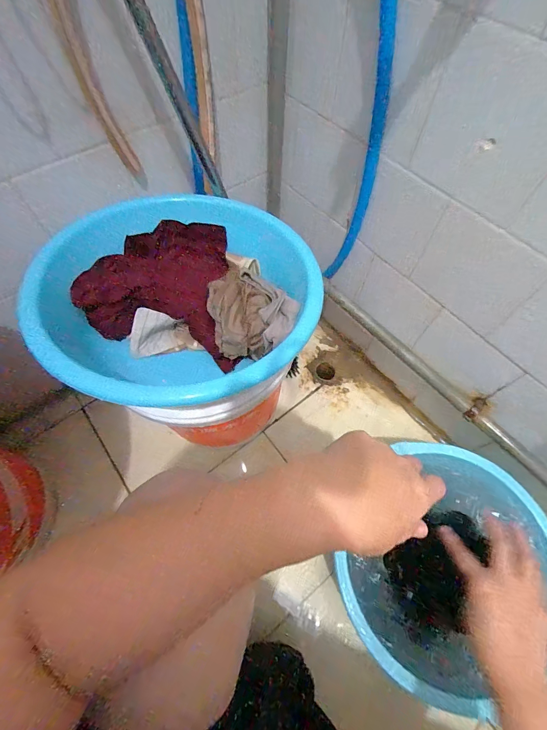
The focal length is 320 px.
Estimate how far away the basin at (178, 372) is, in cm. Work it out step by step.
Edge pixels: (16, 301), (324, 301)
Actual size ≈ 41.5 cm
Size in pixels = 324 − 16 = 308 px
Distance = focal length × actual size ÷ size in pixels = 320 × 41.5 ÷ 308 = 43.1 cm
